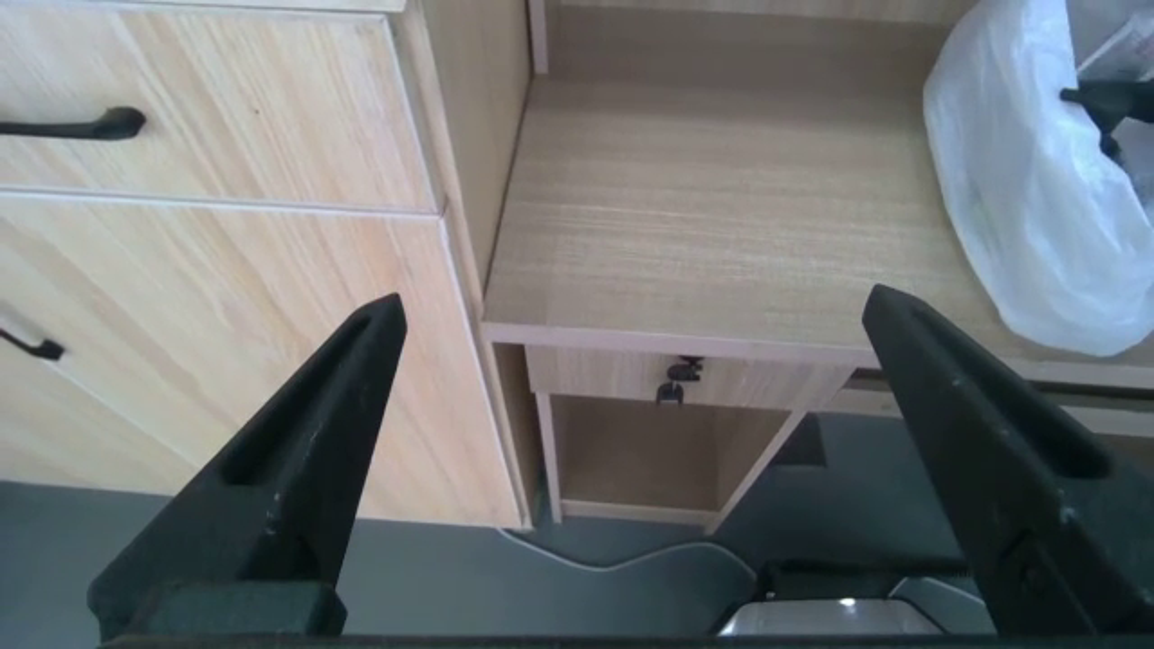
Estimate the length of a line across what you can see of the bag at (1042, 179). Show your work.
Actual span ≈ 12.0 cm
Edge pixels: (948, 217), (1104, 155)
Span in the image = √((1104 - 948)² + (217 - 155)²) = 168 px
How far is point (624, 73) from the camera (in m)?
0.610
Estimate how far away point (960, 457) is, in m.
0.097
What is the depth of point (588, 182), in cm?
52.1
